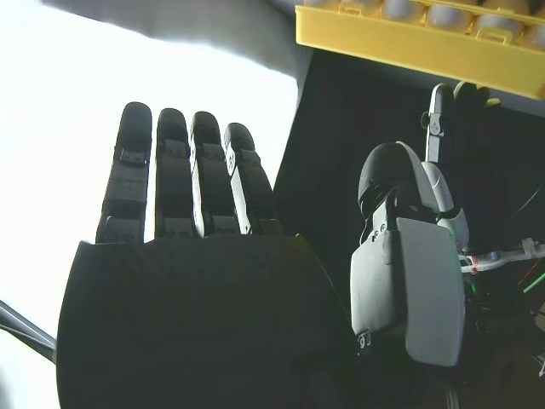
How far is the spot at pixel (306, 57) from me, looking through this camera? 565 millimetres
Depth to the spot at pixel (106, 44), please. 302 millimetres
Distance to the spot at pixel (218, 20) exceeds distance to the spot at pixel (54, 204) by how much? 78 millimetres
